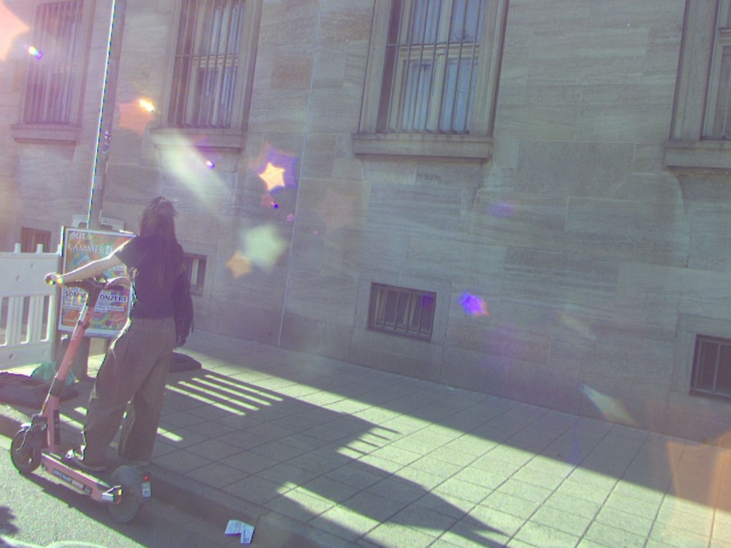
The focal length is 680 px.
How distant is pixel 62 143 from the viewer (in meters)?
10.5

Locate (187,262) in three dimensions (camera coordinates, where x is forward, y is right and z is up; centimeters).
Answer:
(419, -112, 7)

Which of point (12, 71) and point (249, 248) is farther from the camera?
point (12, 71)

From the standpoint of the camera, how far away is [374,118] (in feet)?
25.6

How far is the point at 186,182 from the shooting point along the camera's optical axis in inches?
365

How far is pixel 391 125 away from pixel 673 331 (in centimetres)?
369

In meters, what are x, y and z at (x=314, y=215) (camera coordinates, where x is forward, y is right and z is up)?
(8.21, -0.64, 0.69)

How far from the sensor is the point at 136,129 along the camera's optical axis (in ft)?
32.2

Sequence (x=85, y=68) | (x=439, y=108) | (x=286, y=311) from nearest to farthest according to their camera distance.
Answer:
(x=439, y=108), (x=286, y=311), (x=85, y=68)

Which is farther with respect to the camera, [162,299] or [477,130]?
[477,130]

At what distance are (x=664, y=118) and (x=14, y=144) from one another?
32.9 feet

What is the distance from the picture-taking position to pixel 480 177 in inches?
283

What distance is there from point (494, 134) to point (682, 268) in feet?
7.30

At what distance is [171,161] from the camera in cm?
943

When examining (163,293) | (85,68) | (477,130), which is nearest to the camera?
(163,293)

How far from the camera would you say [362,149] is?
780cm

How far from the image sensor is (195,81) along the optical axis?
9636mm

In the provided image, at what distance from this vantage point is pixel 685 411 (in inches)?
244

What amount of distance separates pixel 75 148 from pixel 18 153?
1507 mm

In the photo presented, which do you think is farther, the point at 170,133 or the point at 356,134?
the point at 170,133

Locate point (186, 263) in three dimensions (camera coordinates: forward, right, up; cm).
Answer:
(412, -110, 6)

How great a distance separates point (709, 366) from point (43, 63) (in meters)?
10.6

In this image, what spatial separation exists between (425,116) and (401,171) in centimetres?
76
